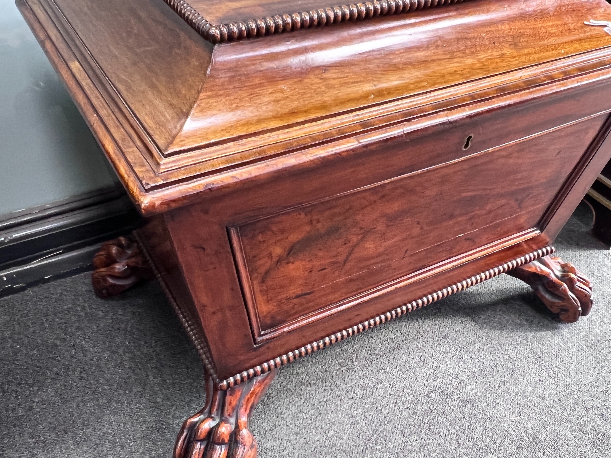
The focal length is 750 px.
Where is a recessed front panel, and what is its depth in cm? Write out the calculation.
Location: (402, 228)
Edge pixels: (242, 290), (608, 118)
Apparent size = sqrt((608 - 242)^2 + (290 - 118)^2) = 404 px
Actual size: about 47.9 cm
Depth = focal length * actual size / apparent size = 750 * 47.9 / 404 = 88.9 cm
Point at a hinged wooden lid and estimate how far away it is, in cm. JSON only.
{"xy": [315, 77], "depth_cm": 72.9}
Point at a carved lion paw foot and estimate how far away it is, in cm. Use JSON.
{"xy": [220, 439], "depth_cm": 90.5}
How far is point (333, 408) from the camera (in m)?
1.03
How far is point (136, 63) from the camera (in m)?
0.76
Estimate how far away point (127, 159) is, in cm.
65.5
